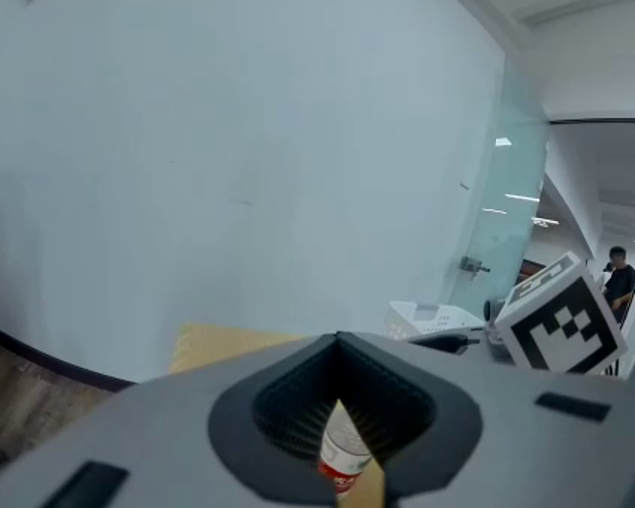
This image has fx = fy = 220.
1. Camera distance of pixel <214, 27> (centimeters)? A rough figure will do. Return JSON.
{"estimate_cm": 50}
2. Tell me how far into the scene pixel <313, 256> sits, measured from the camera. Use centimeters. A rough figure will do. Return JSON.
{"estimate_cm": 89}
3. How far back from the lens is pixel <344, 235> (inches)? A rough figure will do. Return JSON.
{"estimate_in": 36}
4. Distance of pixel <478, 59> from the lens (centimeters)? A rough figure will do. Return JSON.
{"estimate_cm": 83}
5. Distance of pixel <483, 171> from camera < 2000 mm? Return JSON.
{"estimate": true}
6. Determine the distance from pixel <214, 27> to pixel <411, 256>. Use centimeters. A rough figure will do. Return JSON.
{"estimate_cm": 126}
